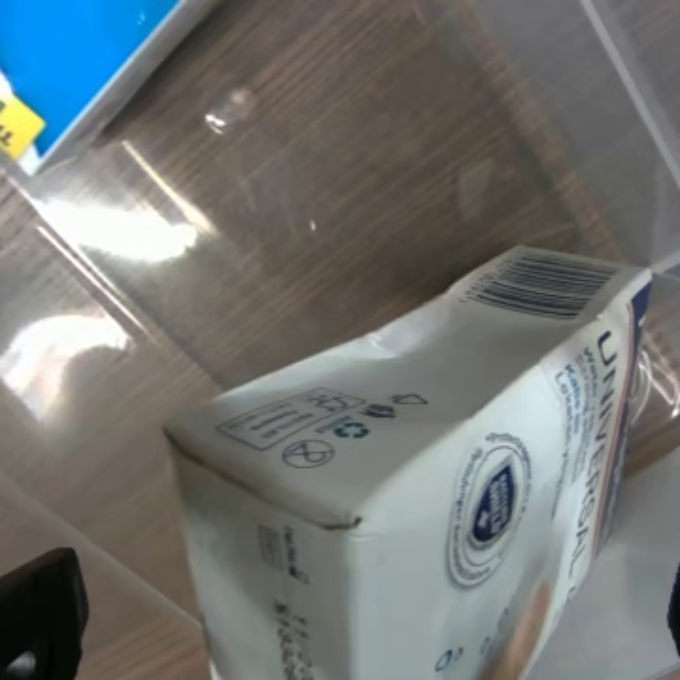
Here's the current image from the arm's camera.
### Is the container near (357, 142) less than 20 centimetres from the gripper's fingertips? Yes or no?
yes

